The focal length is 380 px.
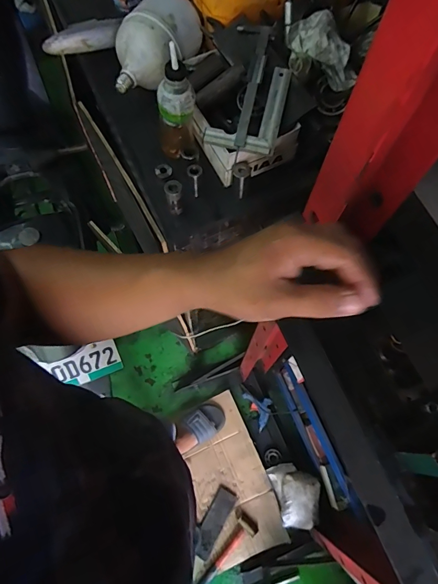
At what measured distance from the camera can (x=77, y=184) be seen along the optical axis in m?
1.567

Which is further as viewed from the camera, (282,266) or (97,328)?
(97,328)

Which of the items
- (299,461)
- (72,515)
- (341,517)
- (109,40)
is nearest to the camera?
(72,515)

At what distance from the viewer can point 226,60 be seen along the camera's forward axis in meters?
0.638

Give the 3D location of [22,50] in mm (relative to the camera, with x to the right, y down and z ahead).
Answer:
(-669, -822, 1292)

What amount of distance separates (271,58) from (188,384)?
1082 mm

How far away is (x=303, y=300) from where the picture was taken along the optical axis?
27.9cm

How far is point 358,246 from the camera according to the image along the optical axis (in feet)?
1.650

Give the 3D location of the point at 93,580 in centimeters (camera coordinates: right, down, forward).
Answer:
(-7.8, 17.8, 23.5)

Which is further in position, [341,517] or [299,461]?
[299,461]

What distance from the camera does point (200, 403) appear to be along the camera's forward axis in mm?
1395

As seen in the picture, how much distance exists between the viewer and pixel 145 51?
621 mm

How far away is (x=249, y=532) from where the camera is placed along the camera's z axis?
4.032 ft

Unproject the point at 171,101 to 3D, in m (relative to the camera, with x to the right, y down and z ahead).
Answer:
(-0.070, -0.281, 0.561)

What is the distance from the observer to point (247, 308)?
289 millimetres

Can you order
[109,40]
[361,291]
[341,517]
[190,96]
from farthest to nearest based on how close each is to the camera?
[341,517] → [109,40] → [190,96] → [361,291]

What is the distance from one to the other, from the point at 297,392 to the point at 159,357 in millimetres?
536

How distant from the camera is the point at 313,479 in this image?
4.008ft

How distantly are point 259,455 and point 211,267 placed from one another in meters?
1.177

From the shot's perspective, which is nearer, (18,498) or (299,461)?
(18,498)

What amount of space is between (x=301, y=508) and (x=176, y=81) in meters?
1.190

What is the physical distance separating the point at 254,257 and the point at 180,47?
0.539 meters

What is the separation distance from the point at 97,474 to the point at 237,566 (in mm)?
1192
